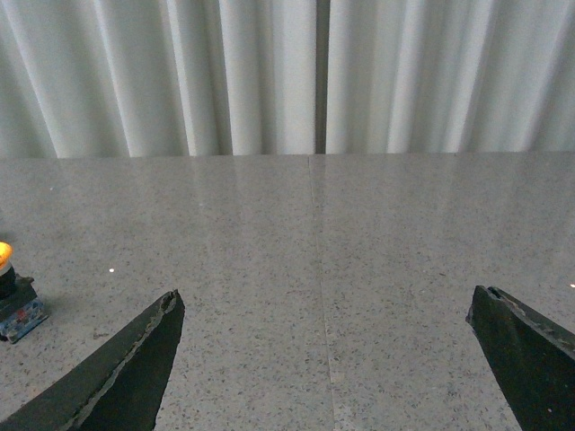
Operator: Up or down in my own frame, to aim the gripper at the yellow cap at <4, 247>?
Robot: In the end effector's frame, the vertical direction toward the yellow cap at <4, 247> is down.
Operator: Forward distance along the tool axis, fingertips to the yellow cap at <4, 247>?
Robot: The remaining forward travel before the fingers are even with the yellow cap at <4, 247> is 15.4 centimeters.
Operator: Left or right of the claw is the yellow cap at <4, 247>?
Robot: Aligning the TCP with the yellow cap at <4, 247> requires a shift to the left.
